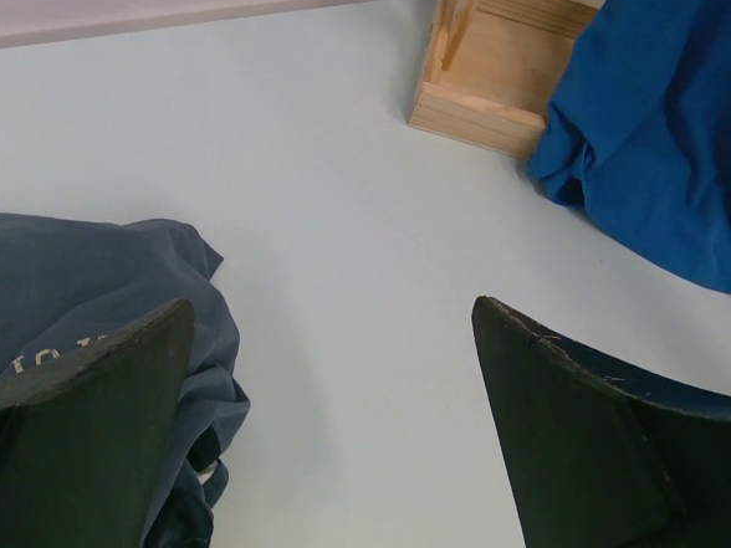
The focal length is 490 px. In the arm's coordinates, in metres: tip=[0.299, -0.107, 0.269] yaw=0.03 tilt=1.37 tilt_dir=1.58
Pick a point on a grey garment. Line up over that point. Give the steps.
Grey garment: pixel (30, 287)
Spot straight below the gripper: (292, 431)
Error right in the image ≈ -0.186 m
Error up in the image ≈ 0.079 m
Image right, in the arm's axes = (cos(yaw), sin(yaw)) = (cos(0.03), sin(0.03)) = (1.000, 0.030)
Image up, in the arm's axes = (-sin(yaw), cos(yaw)) = (-0.030, 1.000)
Move = error right · image right + error up · image up = -0.186 · (1.000, 0.030) + 0.079 · (-0.030, 1.000) = (-0.188, 0.073) m
New position = tip + move = (0.299, -0.107) + (-0.188, 0.073) = (0.111, -0.034) m
Distance to move = √((-0.188)² + 0.073²) = 0.202 m
Lined up before moving (within 0.02 m)? 0.202 ≥ 0.02, so no
